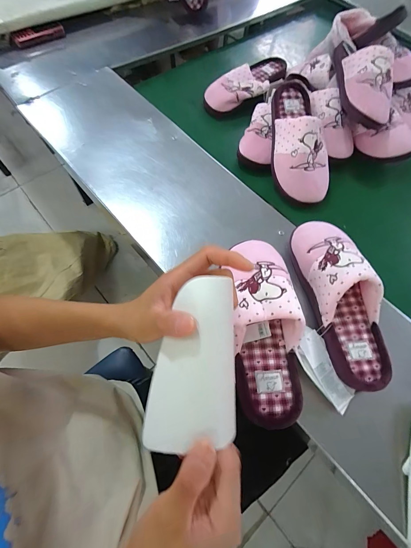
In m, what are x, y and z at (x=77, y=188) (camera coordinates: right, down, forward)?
(-0.655, -0.438, 1.345)

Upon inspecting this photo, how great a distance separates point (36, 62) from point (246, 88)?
546mm

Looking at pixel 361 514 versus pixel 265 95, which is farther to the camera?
pixel 361 514

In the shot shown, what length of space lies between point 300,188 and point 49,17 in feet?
2.535

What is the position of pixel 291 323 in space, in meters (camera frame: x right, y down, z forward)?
(0.112, 0.065, 0.344)

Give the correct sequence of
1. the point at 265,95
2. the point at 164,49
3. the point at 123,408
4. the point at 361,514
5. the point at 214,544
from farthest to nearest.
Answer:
the point at 361,514
the point at 164,49
the point at 265,95
the point at 123,408
the point at 214,544

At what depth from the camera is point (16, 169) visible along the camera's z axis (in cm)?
142.5

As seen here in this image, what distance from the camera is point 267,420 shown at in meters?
0.309

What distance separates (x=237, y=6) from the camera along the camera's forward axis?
36.35 inches

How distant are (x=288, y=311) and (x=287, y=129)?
357mm

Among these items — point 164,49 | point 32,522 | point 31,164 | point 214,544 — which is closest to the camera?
point 214,544

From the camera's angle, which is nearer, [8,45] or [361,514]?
[8,45]

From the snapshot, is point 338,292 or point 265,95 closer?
point 338,292

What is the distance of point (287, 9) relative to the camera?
86.1 centimetres

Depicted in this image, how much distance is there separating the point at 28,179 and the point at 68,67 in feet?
3.218

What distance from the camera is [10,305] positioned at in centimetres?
34.2

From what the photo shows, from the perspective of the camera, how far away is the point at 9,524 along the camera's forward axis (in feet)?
0.790

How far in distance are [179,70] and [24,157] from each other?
124.0 cm

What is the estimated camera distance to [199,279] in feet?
0.717

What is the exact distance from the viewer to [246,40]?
801 mm

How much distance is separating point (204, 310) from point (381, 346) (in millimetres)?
286

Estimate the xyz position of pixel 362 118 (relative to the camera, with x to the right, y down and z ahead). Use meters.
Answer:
(0.292, -0.289, 0.489)

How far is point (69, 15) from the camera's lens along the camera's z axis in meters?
0.705
